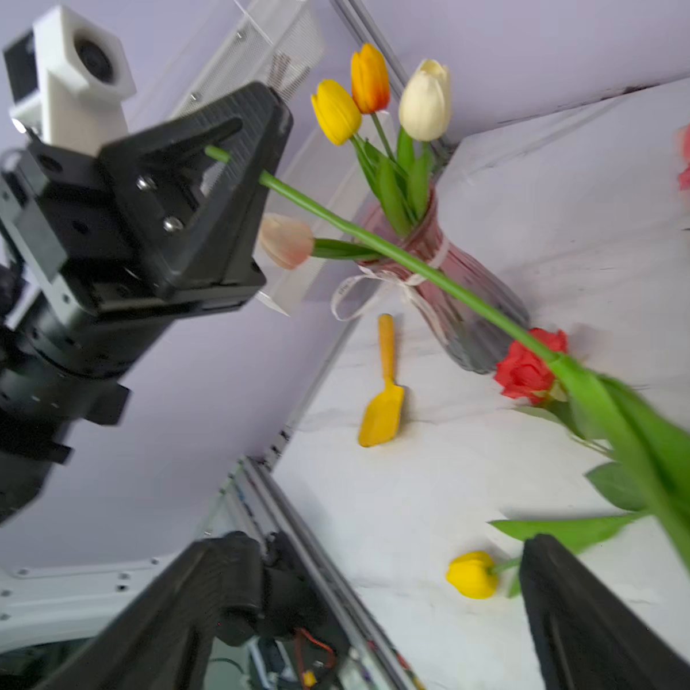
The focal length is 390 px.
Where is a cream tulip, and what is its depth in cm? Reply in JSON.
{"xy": [424, 99], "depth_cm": 25.2}
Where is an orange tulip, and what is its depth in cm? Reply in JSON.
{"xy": [370, 79], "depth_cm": 31.1}
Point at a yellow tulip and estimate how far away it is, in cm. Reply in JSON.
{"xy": [335, 113], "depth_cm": 31.5}
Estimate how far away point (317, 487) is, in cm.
57.2
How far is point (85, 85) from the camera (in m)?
0.177
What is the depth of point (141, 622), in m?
0.067
